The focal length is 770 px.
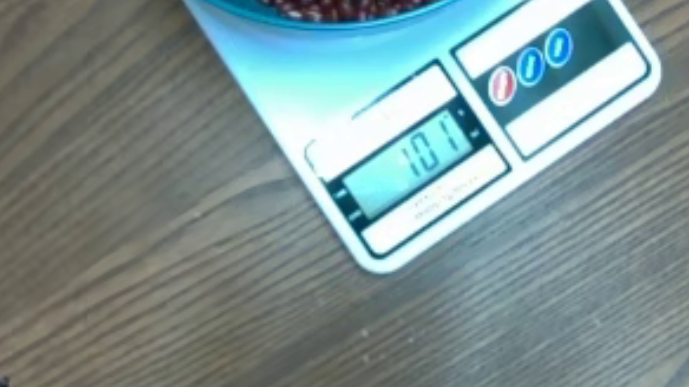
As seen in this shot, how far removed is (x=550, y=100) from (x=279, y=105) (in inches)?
4.41

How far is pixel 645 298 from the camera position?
0.319 meters

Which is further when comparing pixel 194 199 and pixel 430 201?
pixel 194 199

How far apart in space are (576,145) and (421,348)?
0.350 feet

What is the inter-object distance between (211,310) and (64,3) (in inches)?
6.01

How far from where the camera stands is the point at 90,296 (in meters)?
0.337

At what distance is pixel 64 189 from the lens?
341mm

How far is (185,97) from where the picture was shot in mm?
341

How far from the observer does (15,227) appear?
0.342 metres

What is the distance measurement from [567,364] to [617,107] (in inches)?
4.31

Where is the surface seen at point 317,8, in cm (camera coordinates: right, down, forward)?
(-1.0, -7.0, 28.6)

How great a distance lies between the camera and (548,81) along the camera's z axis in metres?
0.311

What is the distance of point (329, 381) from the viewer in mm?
326

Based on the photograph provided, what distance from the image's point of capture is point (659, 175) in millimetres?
322

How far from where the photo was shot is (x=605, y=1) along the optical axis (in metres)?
0.310

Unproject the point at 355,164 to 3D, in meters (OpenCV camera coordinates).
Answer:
(0.005, -0.012, 0.314)

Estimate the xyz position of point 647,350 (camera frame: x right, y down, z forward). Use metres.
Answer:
(0.127, 0.066, 0.317)

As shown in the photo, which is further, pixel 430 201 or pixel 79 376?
pixel 79 376

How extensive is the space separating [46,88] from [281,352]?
156mm

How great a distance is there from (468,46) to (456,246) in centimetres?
8.5
